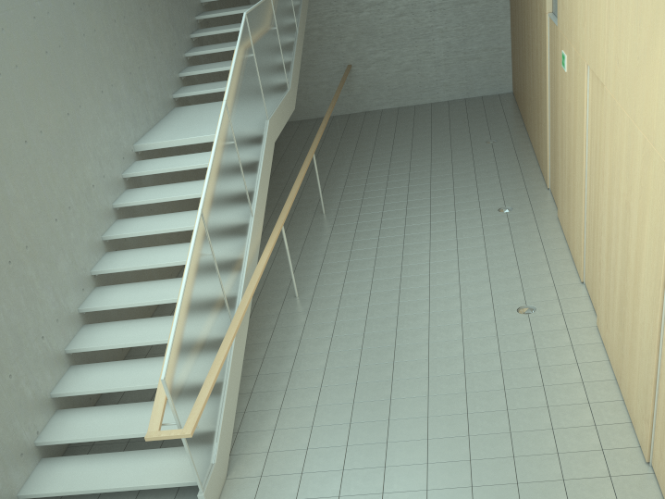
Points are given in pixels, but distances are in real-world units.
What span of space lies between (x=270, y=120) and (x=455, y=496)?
208 inches

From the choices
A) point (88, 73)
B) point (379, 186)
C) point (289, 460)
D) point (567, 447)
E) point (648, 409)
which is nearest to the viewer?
point (648, 409)

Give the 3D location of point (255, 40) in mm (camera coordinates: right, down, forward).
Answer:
(-777, -2072, 9247)

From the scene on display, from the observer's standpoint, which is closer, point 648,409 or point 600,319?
point 648,409

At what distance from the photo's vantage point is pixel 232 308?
6.90 m

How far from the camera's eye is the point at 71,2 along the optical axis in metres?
8.67

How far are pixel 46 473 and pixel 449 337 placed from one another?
376cm

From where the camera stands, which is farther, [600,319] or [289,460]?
[600,319]

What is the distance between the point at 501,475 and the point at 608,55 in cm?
322

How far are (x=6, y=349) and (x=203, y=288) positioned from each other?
159 cm

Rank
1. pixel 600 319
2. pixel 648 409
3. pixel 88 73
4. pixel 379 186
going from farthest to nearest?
pixel 379 186 → pixel 88 73 → pixel 600 319 → pixel 648 409

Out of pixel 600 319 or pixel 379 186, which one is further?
pixel 379 186

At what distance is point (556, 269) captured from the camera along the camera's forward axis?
336 inches

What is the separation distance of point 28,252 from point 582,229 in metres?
5.05

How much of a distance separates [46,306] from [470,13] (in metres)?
11.3

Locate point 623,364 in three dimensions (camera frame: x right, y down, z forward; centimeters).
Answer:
(226, 85, 599)

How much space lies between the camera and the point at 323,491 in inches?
220

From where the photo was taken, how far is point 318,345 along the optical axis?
7797 millimetres

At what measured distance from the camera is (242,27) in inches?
343

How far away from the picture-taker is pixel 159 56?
1092 cm

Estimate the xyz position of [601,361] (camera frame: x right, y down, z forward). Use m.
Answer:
(2.31, 0.91, 6.65)

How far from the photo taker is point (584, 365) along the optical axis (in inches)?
261

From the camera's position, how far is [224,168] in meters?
7.31
